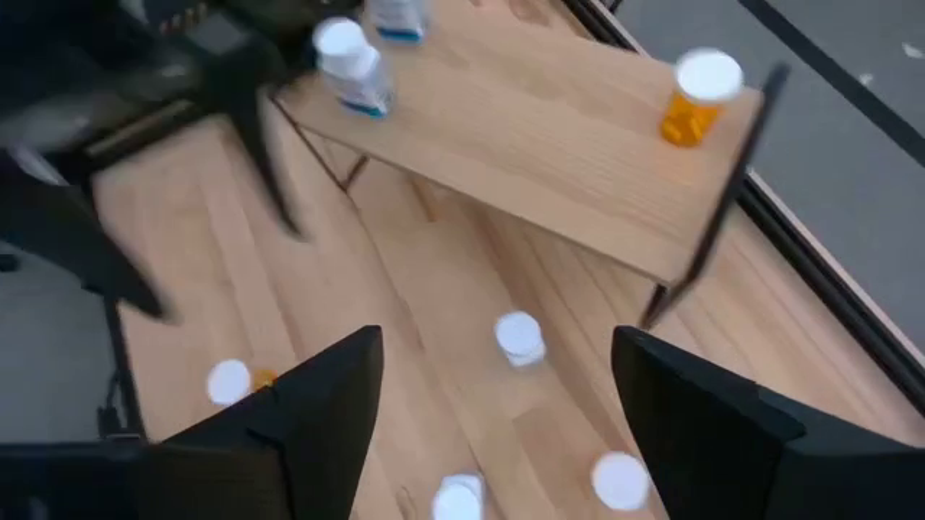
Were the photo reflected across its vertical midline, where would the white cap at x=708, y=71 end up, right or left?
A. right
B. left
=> B
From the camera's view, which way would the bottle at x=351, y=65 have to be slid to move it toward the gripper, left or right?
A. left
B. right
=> B
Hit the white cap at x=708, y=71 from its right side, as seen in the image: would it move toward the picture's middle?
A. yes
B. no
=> A
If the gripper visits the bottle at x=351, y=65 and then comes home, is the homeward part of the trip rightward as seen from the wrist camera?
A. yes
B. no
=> A
